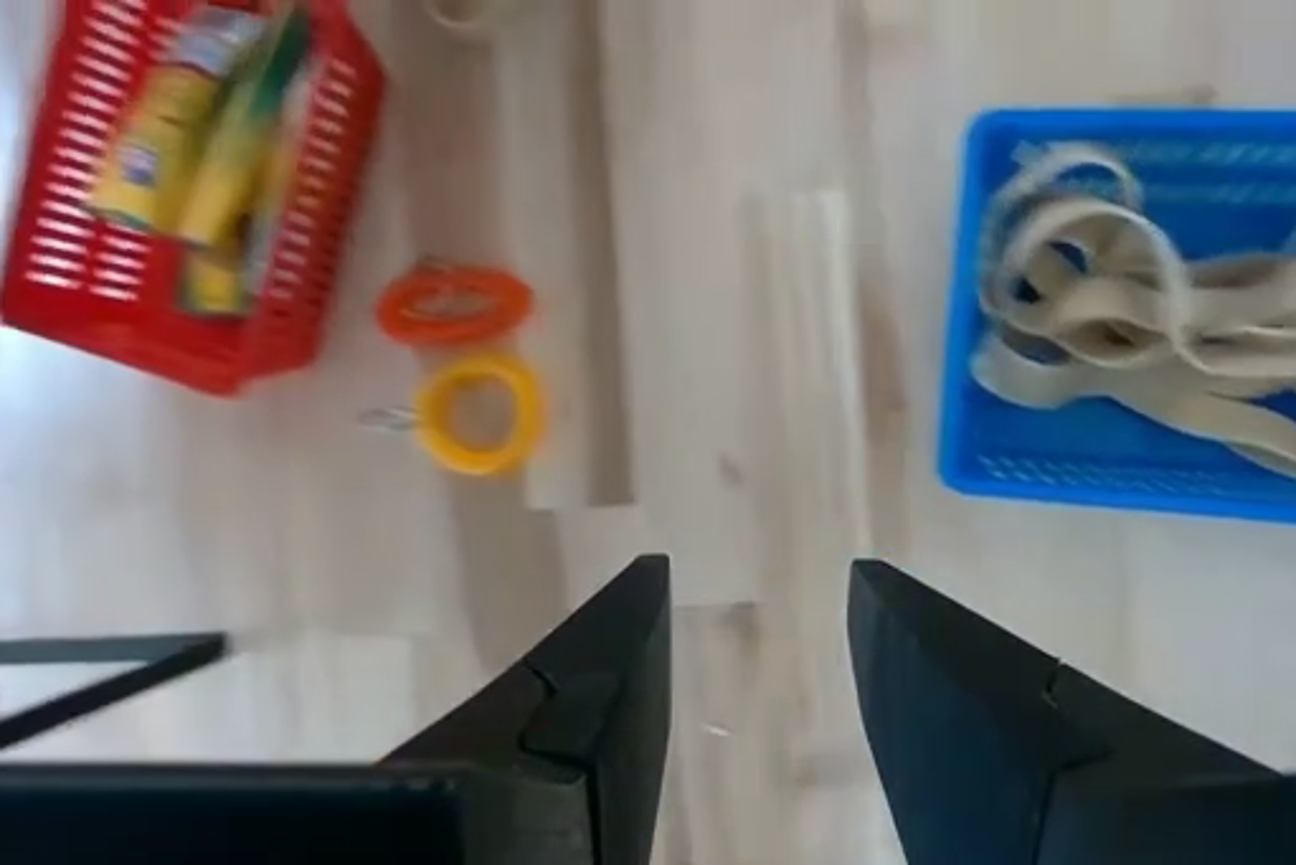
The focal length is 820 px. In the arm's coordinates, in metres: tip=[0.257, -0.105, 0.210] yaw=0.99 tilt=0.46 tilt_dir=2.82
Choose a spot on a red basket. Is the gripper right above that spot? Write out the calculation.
Red basket: at (54, 282)
Spot straight below the gripper: (780, 566)
Offset right in the image ≈ -0.282 m
Offset up in the image ≈ 0.111 m
Image right, in the arm's axes = (cos(yaw), sin(yaw)) = (cos(0.99), sin(0.99)) = (0.549, 0.836)
Image up, in the arm's axes = (-sin(yaw), cos(yaw)) = (-0.836, 0.549)
Move = offset right · image right + offset up · image up = -0.282 · (0.549, 0.836) + 0.111 · (-0.836, 0.549) = (-0.248, -0.175) m
Target = tip + move = (0.257, -0.105) + (-0.248, -0.175) = (0.009, -0.280) m
Length of the move = √((-0.248)² + (-0.175)²) = 0.304 m
Lined up (within 0.02 m)? 0.304 ≥ 0.02, so no
